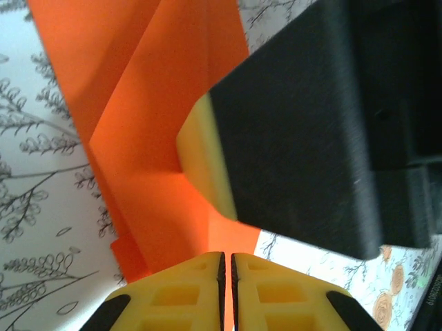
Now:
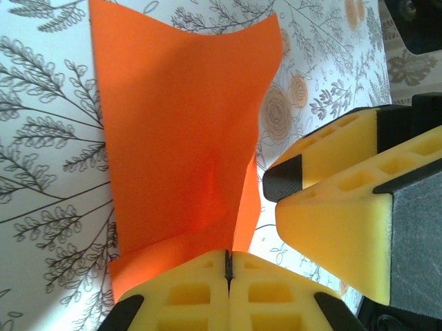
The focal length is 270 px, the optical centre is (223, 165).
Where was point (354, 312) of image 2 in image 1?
[409, 318]
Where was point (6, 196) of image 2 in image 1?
[69, 148]
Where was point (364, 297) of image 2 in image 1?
[422, 303]
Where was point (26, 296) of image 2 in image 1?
[83, 236]
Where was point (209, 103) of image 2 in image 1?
hidden
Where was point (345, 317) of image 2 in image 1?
on the gripper
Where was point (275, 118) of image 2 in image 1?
hidden
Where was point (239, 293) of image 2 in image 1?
on the gripper
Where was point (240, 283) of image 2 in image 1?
on the gripper
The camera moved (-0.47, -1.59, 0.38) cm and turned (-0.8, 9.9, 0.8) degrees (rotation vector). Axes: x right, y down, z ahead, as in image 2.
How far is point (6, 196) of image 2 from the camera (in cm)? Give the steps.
Match in image 1: (69, 148)
Lens distortion: small
Without the rotation = (69, 148) rotated by (0.8, -9.9, -0.8) degrees = (-1, 145)
Shift in y = 145 - 196 = -51 px
Pixels from centre = 145 - 165 = -20 px
Depth = (focal length · move down - pixels from centre · move ahead) / shift = (270 · (-1.59) - (-20) · 0.38) / (-51) = (-429.3 - (-7.6)) / (-51) = -421.7 / (-51) = 8.3 cm
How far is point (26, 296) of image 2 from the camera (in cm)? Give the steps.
Match in image 1: (83, 236)
Lens distortion: small
Without the rotation = (83, 236) rotated by (0.8, -9.9, -0.8) degrees = (19, 242)
Shift in y = 242 - 296 = -54 px
Pixels from centre = 242 - 165 = 77 px
Depth = (focal length · move down - pixels from centre · move ahead) / shift = (270 · (-1.59) - 77 · 0.38) / (-54) = (-429.3 - 29.26) / (-54) = -458.56 / (-54) = 8.5 cm
